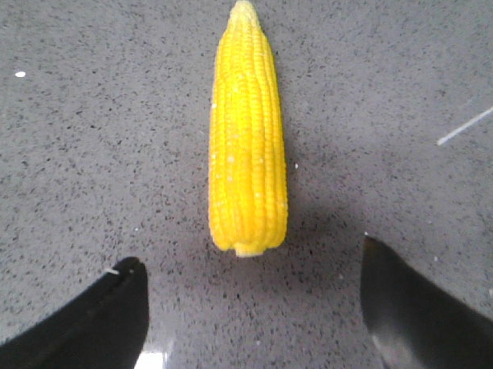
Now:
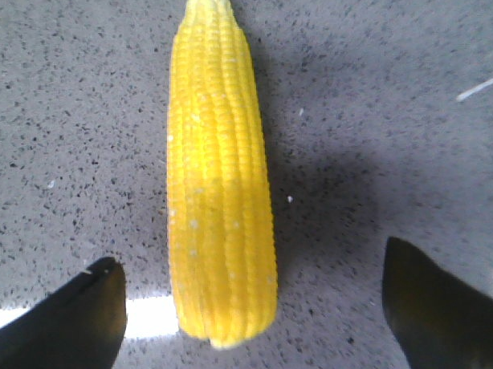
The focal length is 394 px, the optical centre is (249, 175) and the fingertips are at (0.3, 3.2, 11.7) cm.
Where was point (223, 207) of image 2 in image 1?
[252, 149]
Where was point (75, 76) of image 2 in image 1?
[143, 68]
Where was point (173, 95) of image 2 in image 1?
[217, 77]
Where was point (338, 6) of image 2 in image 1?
[335, 33]
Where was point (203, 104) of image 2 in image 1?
[240, 80]
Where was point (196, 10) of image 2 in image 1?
[236, 23]
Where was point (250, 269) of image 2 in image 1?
[269, 193]
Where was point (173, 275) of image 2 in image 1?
[211, 200]
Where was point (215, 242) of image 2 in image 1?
[246, 171]
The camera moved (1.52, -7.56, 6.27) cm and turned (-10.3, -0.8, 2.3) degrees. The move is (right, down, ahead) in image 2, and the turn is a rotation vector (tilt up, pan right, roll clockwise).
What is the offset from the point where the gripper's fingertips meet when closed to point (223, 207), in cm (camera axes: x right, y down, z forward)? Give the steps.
In image 1: (252, 149)
Lens distortion: small
Corrected for the turn = (252, 149) rotated by (10.3, 0.8, -2.3) degrees = (255, 76)
Shift in y = 76 − 207 = -131 px
Pixels from centre = 76 − 175 = -99 px
Depth = (focal length × move down − pixels from centre × move ahead) ÷ shift = (394 × (-7.56) − (-99) × 6.27) ÷ (-131) = (-2978.64 − (-620.73)) ÷ (-131) = -2357.91 ÷ (-131) = 18.0 cm
Right of the camera = (x − centre x) × depth ÷ focal length = (223 − 249) × 18.0 ÷ 394 = -1.2 cm
Down from the camera = (y − centre y) × depth ÷ focal length = (207 − 175) × 18.0 ÷ 394 = 1.5 cm
From the fingertips = (right, down, depth) − fingertips = (-1.2, 1.5, 18.0) − (0.3, 3.2, 11.7) = (-1.5, -1.7, 6.3) cm
Between the fingers? no
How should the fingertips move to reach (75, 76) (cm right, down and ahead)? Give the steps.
In image 1: (143, 68)
Lens distortion: small
Corrected for the turn = (143, 68) rotated by (10.3, 0.8, -2.3) degrees = (136, -8)
Shift in y = -8 − 76 = -84 px
Pixels from centre = -8 − 175 = -183 px
Depth = (focal length × move down − pixels from centre × move ahead) ÷ shift = (394 × (-7.56) − (-183) × 6.27) ÷ (-84) = (-2978.64 − (-1147.41)) ÷ (-84) = -1831.23 ÷ (-84) = 21.8 cm
Right of the camera = (x − centre x) × depth ÷ focal length = (75 − 249) × 21.8 ÷ 394 = -9.6 cm
Down from the camera = (y − centre y) × depth ÷ focal length = (76 − 175) × 21.8 ÷ 394 = -5.5 cm
From the fingertips = (right, down, depth) − fingertips = (-9.6, -5.5, 21.8) − (0.3, 3.2, 11.7) = (-9.9, -8.7, 10.1) cm
Between the fingers? no
